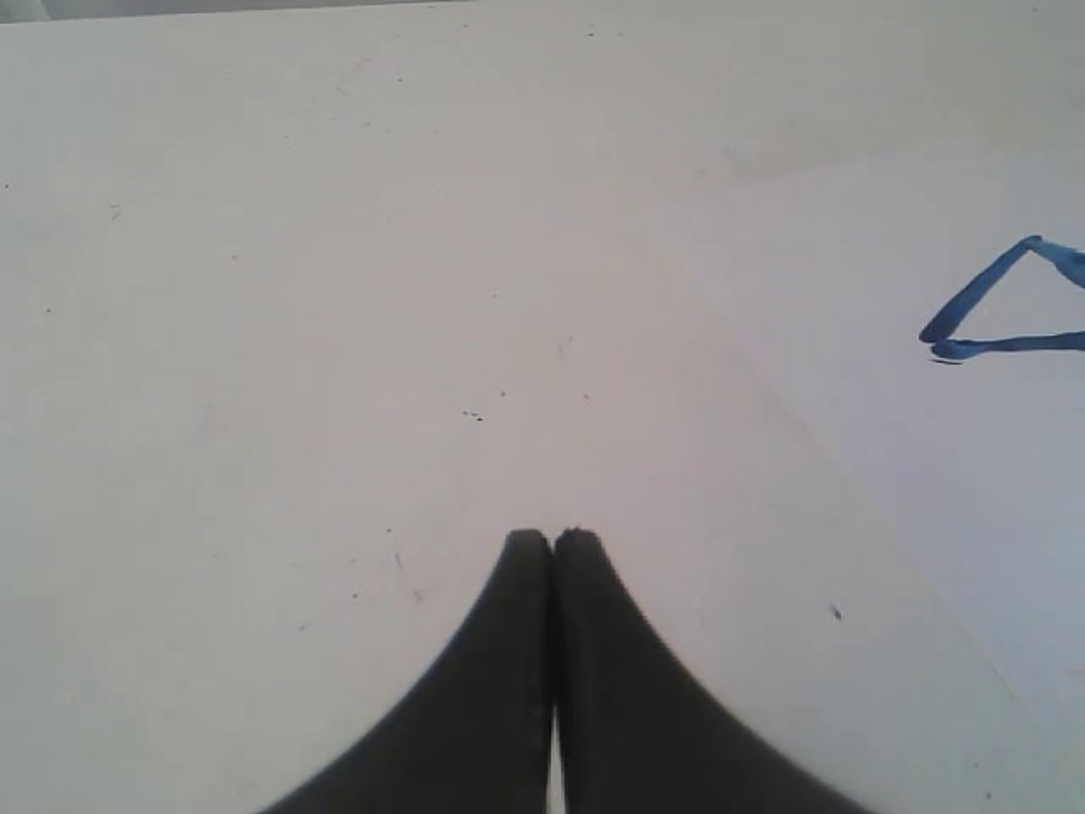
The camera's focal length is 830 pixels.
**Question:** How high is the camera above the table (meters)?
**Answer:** 0.230

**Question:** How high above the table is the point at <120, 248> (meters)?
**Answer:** 0.000

